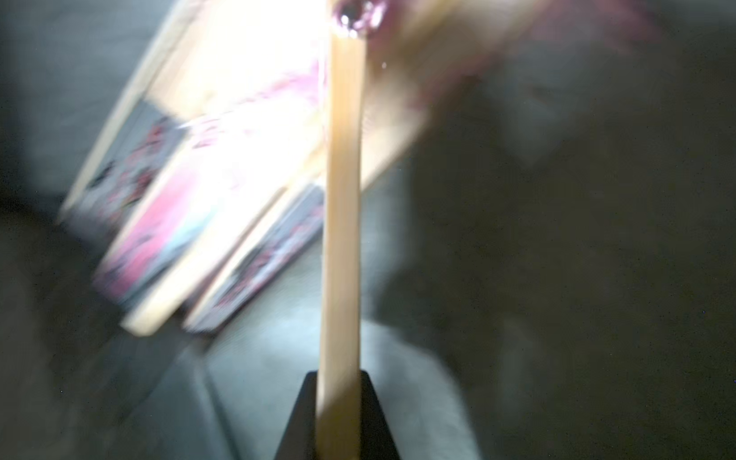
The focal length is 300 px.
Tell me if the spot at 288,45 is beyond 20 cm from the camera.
Nope
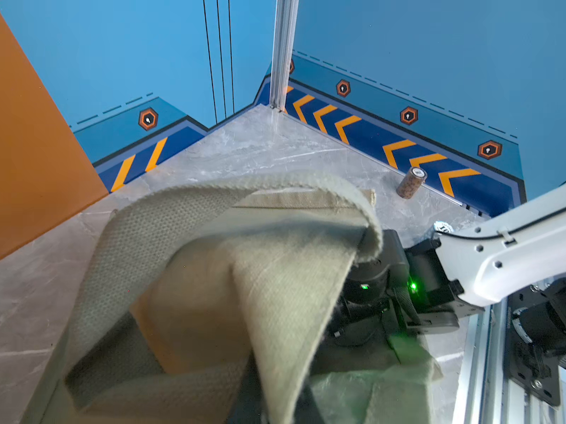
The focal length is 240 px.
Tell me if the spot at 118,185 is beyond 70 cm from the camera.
Nope
